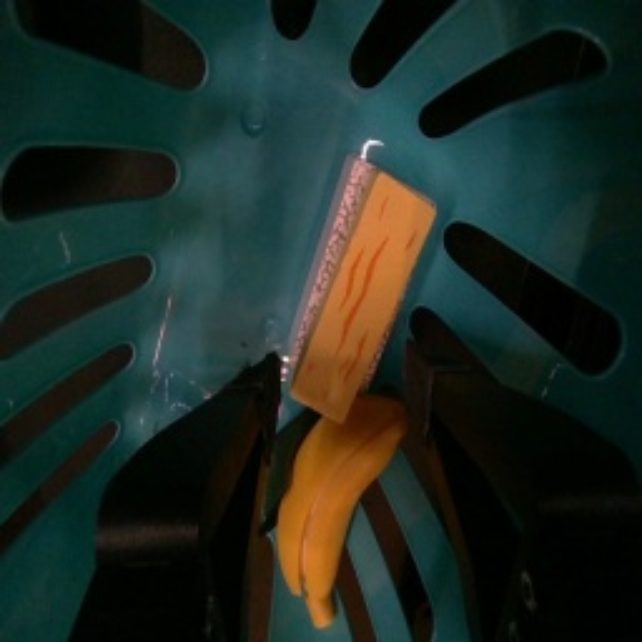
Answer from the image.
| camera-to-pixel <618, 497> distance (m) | 0.071 |
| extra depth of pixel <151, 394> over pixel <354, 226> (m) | 0.041 |
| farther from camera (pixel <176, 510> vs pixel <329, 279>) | pixel <329, 279> |
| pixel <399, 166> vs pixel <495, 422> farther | pixel <399, 166> |
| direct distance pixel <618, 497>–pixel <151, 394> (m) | 0.170 |
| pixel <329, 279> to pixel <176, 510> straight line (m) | 0.087 |
